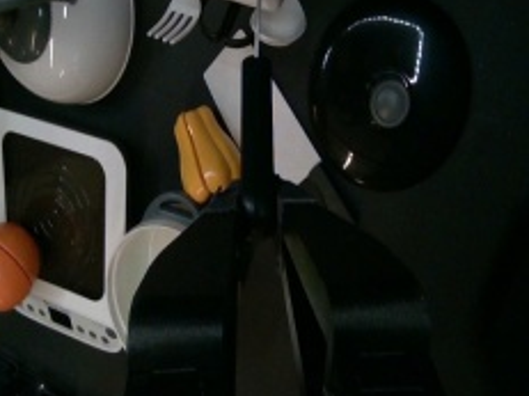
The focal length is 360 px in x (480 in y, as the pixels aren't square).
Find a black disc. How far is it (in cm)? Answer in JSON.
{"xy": [390, 78], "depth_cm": 24.5}
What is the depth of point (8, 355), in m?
0.456
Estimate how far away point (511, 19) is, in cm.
23.7
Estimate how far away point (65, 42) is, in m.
0.262
